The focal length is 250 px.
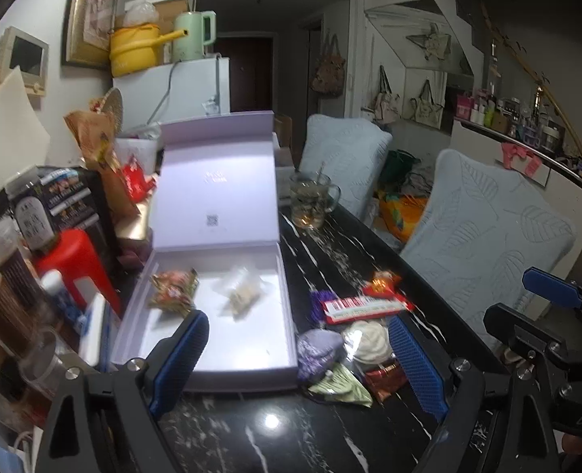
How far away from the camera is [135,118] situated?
31.63 inches

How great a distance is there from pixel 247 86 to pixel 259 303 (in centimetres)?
386.2

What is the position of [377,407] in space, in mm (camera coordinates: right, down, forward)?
(102, 202, 230)

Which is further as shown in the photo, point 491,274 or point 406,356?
point 491,274

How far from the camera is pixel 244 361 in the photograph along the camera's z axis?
0.931 ft

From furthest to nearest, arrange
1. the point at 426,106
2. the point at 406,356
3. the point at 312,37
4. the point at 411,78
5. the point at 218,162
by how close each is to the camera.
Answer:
the point at 312,37, the point at 426,106, the point at 411,78, the point at 218,162, the point at 406,356

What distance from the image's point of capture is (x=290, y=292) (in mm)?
394

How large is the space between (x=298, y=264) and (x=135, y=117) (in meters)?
0.94

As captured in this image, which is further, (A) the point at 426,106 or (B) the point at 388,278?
(A) the point at 426,106

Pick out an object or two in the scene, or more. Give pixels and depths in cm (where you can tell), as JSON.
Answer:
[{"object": "colourful snack packet", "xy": [172, 290], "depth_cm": 32.1}, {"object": "purple pouch", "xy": [318, 349], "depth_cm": 26.2}, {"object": "clear pouch", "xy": [243, 292]}, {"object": "green packet", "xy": [340, 387], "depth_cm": 23.3}, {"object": "red container", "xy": [76, 262]}, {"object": "white round packet", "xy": [372, 341], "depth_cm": 29.4}]

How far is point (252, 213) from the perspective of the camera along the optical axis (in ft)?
1.36

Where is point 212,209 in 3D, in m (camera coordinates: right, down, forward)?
(-0.135, -0.048, 0.411)

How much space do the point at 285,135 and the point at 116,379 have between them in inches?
50.38

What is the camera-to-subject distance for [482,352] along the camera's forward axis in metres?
0.27

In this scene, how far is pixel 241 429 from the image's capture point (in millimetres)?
209

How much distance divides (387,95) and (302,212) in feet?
6.24

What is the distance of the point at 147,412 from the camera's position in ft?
0.15

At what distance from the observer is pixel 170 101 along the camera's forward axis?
830mm
